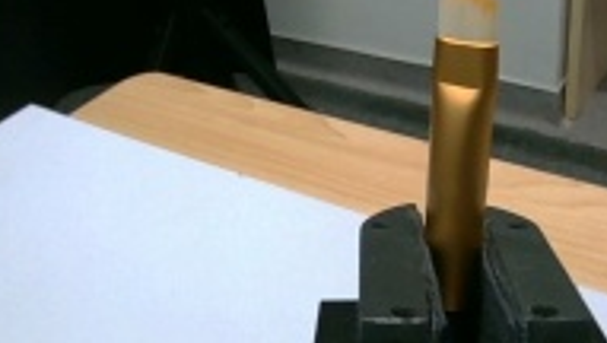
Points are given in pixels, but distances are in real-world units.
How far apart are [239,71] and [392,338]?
4.597 feet

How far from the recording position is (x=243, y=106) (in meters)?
0.501

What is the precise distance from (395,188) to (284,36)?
4.357ft

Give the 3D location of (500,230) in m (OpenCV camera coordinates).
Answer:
(0.029, 0.009, 0.100)

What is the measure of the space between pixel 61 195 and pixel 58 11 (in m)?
0.953

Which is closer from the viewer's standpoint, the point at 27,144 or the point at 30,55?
the point at 27,144

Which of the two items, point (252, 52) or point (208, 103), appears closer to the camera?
point (208, 103)

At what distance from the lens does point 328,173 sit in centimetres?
41.5

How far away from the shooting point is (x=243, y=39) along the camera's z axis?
4.634 ft

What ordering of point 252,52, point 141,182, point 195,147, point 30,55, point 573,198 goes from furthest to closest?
1. point 252,52
2. point 30,55
3. point 195,147
4. point 141,182
5. point 573,198

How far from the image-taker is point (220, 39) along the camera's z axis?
4.672ft

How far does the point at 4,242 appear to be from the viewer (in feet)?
1.278

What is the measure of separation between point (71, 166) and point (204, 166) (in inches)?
3.43

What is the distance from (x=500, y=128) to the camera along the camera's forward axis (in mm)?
1418

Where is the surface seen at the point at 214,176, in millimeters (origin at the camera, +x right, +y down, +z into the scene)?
(-49, 3, 404)

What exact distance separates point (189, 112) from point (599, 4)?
107.7 cm

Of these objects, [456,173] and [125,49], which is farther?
[125,49]

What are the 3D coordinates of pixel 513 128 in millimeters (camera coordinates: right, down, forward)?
(440, -90, 1412)

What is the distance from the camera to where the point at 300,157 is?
436 mm

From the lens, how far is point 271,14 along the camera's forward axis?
5.429ft

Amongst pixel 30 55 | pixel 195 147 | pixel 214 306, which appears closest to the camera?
pixel 214 306

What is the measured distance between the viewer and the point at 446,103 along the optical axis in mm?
93
